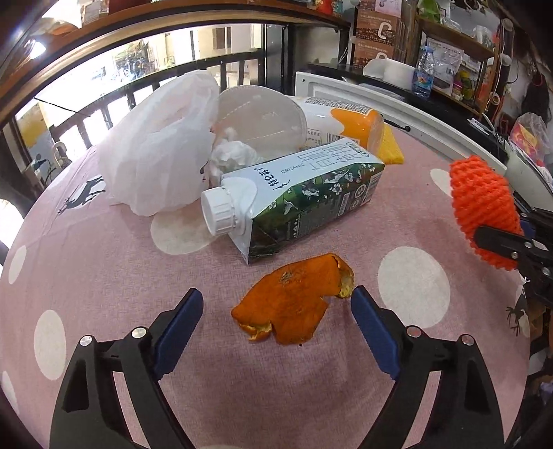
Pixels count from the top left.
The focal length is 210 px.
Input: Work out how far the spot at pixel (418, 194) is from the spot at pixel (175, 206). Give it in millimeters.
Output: 232 mm
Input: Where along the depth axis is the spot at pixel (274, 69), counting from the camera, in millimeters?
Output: 1050 mm
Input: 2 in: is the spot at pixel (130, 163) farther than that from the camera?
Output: Yes
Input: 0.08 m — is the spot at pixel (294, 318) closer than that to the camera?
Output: No
